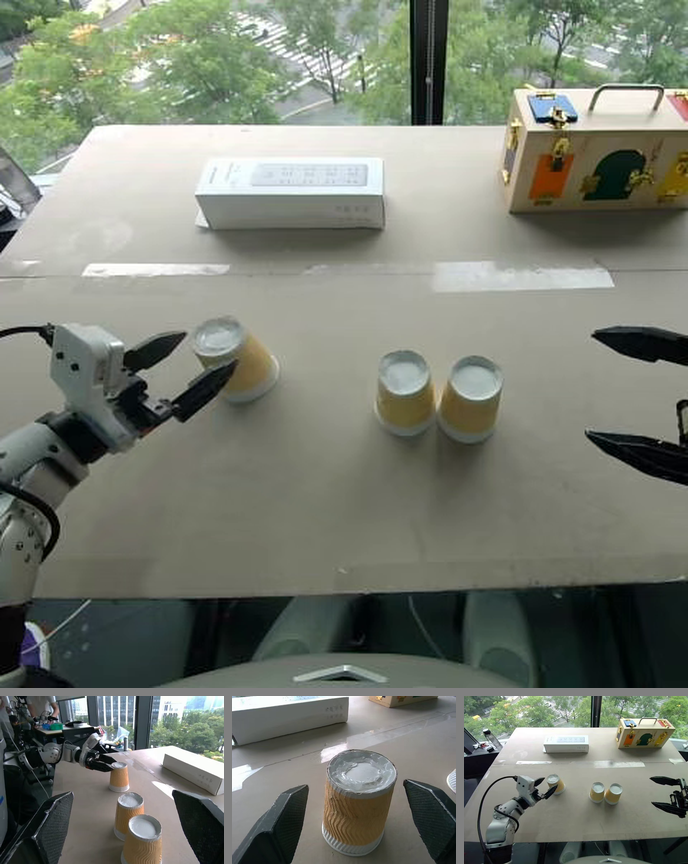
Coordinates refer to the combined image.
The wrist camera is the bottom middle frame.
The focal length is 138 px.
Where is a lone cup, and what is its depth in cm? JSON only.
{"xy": [358, 811], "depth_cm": 9.9}
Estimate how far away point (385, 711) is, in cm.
46.0
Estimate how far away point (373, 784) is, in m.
0.096
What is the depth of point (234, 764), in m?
0.229
